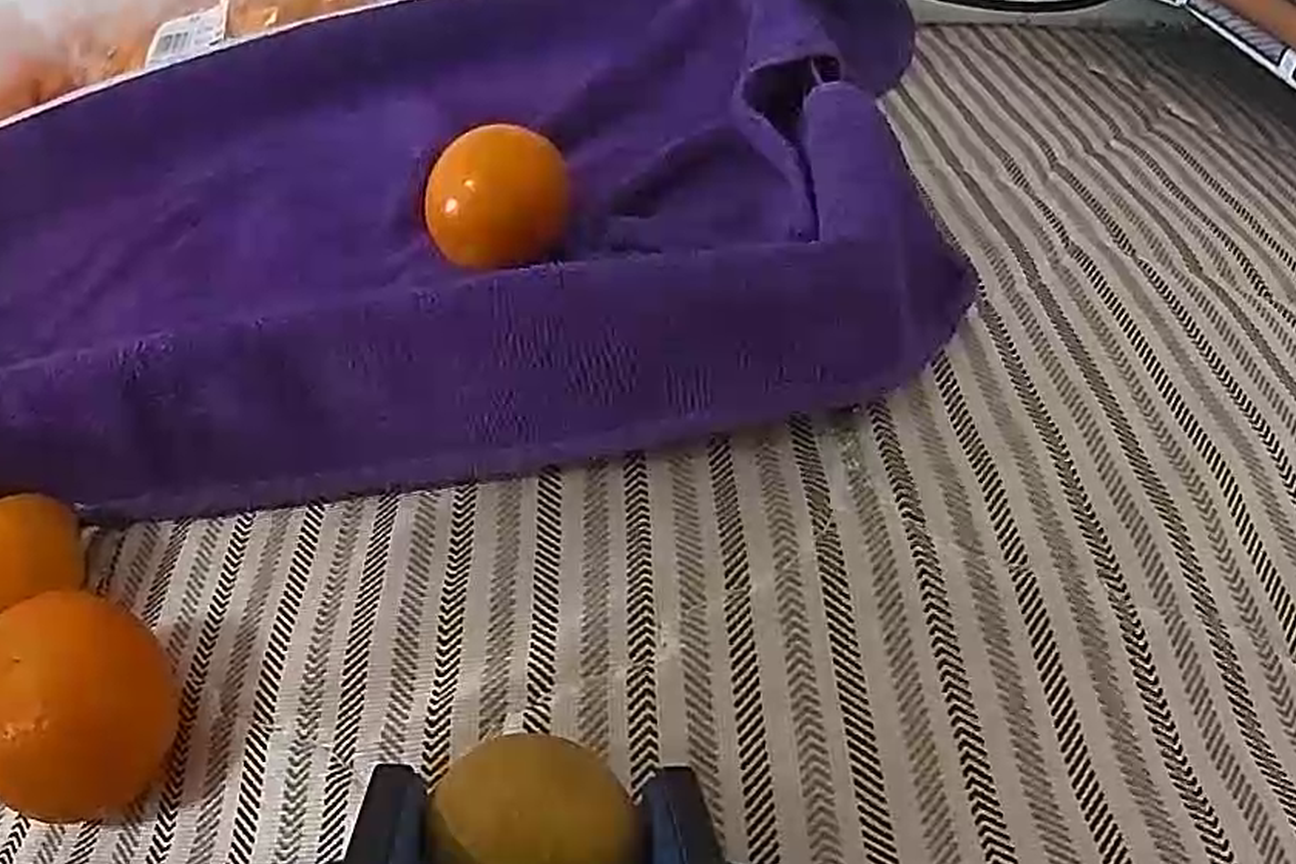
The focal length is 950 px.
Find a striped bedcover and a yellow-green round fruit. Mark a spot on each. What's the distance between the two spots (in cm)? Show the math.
Striped bedcover: at (1133, 662), depth ≈ 12.6 cm
Yellow-green round fruit: at (536, 838), depth ≈ 10.7 cm
Gap across the image ≈ 9.4 cm
Depth gap = 12.6 - 10.7 = 1.9 cm
Total distance = √(gap across the image² + depth gap²) = √(9.4² + 1.9²) = 9.6 cm
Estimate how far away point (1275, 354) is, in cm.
15.8
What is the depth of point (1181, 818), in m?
0.107
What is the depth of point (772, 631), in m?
0.144
